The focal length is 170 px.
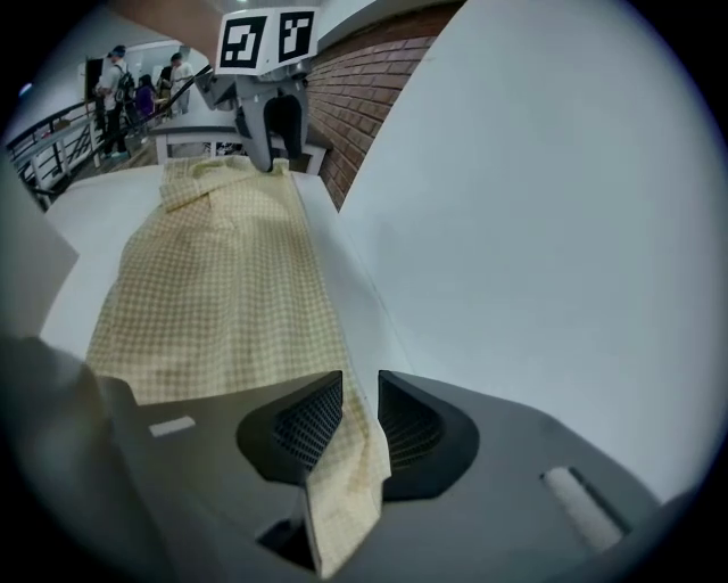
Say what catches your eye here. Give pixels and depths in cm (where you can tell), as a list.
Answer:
- pants [217, 274]: 13.1 cm
- cloth [342, 479]

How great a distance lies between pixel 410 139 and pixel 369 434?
0.28 meters

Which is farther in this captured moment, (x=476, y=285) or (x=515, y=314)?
(x=476, y=285)

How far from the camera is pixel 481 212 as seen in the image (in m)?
0.10

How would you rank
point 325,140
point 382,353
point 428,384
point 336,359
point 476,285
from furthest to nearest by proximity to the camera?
point 325,140
point 382,353
point 336,359
point 476,285
point 428,384

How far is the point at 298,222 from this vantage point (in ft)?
0.75

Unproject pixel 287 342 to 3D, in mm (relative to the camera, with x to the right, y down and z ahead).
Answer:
(-62, 45, 132)

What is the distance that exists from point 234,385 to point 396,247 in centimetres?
18.6

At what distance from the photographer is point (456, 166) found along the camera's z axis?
0.369ft

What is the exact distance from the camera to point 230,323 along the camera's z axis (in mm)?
115

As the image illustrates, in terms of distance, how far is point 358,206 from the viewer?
0.23m

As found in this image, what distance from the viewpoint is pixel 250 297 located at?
13.6 centimetres

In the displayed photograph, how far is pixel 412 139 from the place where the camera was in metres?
0.14

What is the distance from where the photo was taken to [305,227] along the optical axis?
0.23m

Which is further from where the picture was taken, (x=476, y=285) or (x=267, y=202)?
(x=267, y=202)

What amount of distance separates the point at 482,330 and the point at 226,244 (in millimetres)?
249

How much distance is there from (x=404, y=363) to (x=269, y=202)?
283 millimetres

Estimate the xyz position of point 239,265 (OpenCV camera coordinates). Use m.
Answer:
(-0.120, -0.021, 0.147)
